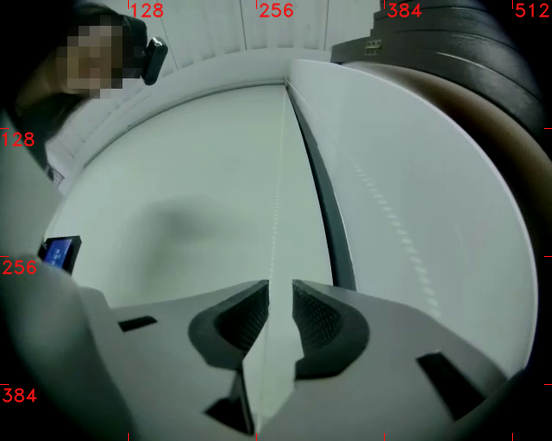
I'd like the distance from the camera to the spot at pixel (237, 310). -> around 6.4 cm
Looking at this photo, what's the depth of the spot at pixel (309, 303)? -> around 7.9 cm
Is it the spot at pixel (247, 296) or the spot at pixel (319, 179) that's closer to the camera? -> the spot at pixel (247, 296)
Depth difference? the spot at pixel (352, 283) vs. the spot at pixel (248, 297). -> around 14.2 cm
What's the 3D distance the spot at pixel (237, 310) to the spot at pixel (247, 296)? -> around 1.2 cm
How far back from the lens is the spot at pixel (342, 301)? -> around 6.1 cm
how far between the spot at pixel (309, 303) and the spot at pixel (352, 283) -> around 20.0 cm
